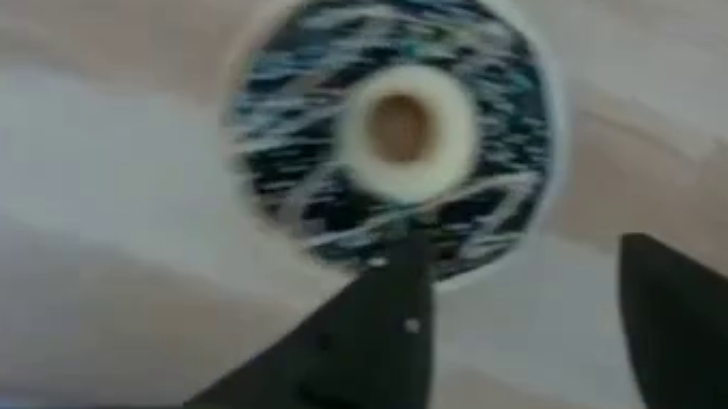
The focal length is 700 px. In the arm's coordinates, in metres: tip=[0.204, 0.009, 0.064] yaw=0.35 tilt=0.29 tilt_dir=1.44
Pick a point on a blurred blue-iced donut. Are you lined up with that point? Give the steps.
Blurred blue-iced donut: pixel (395, 147)
Spot straight below the gripper: (472, 194)
Gap right in the picture: about -0.018 m
Gap up in the picture: about 0.011 m
Picture right, in the arm's axes = (cos(yaw), sin(yaw)) = (cos(0.35), sin(0.35)) = (0.939, 0.343)
Picture up, in the arm's axes = (-sin(yaw), cos(yaw)) = (-0.343, 0.939)
Move = gap right * picture right + gap up * picture up = -0.018 * (0.939, 0.343) + 0.011 * (-0.343, 0.939) = (-0.021, 0.004) m
New position = tip + move = (0.204, 0.009) + (-0.021, 0.004) = (0.183, 0.013) m
Length of the move = sqrt((-0.021)^2 + 0.004^2) = 0.021 m
Lined up (within 0.02 m)? 0.021 >= 0.02, so no
